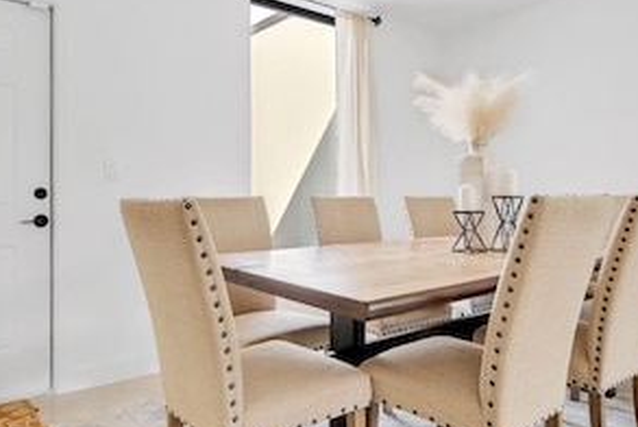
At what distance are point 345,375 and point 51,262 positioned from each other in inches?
76.1

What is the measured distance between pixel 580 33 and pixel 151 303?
3539mm

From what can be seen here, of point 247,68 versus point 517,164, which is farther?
point 517,164

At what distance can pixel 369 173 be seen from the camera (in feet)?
13.3

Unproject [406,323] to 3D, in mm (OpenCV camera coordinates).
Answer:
(441, 550, 2720)

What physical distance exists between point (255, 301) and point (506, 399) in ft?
4.29

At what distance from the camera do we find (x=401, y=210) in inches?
173

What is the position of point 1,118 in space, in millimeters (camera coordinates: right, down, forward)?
(-1582, -477, 2643)

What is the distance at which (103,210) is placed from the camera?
2921mm

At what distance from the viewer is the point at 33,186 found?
2.76 meters

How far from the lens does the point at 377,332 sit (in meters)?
2.66

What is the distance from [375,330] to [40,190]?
186cm

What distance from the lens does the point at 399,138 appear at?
437cm

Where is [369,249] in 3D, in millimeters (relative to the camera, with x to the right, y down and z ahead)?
(224, 155, 2387)

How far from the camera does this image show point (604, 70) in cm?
361

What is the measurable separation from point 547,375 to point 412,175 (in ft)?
9.98

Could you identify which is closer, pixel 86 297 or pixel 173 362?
pixel 173 362

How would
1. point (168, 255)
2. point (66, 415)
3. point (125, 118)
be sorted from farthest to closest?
point (125, 118) > point (66, 415) > point (168, 255)

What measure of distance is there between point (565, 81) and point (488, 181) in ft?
6.49

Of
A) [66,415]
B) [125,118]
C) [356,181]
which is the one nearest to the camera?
[66,415]

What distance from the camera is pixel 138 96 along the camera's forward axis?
300 centimetres

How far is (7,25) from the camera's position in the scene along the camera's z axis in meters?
2.66

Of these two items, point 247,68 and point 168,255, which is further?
point 247,68
